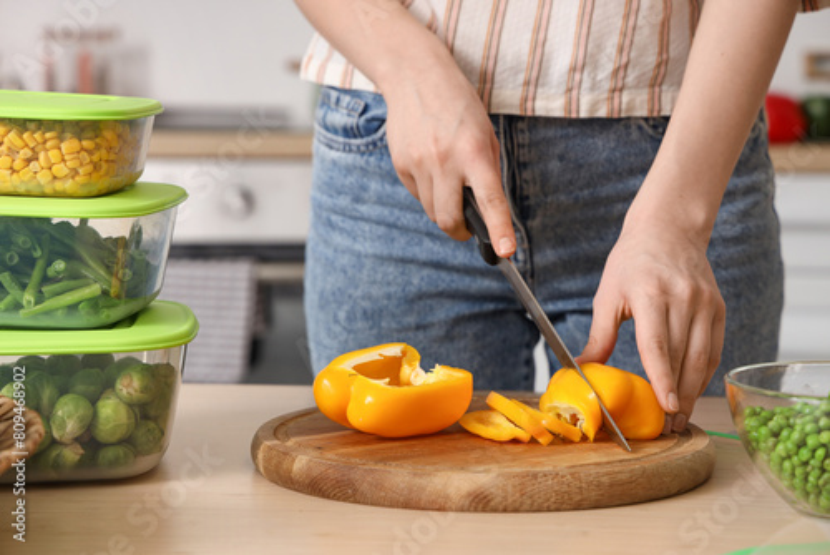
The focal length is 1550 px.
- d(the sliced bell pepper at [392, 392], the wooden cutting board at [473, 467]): 9 cm
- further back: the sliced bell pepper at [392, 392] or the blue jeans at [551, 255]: the blue jeans
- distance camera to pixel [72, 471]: 92 cm
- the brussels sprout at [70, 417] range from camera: 91 cm
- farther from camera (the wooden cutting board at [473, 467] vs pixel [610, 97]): pixel [610, 97]
